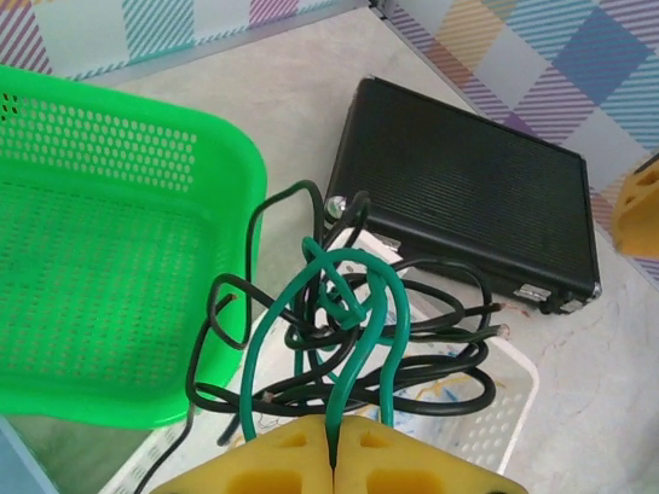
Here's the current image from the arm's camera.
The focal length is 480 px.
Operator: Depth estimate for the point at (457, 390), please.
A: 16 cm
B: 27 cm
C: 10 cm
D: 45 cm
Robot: D: 45 cm
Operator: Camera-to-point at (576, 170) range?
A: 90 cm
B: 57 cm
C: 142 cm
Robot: B: 57 cm
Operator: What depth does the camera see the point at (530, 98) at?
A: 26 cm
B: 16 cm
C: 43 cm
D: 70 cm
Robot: D: 70 cm
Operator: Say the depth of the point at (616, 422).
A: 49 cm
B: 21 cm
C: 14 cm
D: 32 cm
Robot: A: 49 cm
